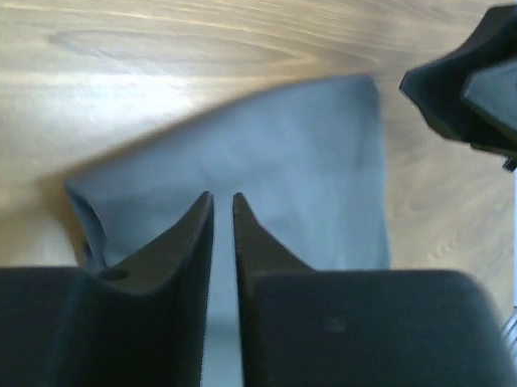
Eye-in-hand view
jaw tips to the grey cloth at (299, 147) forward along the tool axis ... 3.6 inches
